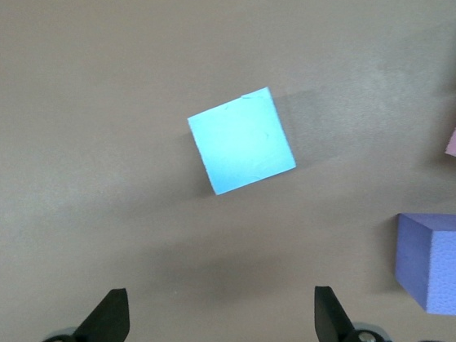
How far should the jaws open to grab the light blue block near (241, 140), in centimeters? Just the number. 6.1
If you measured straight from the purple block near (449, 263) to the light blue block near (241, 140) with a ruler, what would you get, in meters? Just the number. 0.169
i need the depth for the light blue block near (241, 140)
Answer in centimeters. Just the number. 22.5
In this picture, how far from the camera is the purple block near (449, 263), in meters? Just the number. 0.219
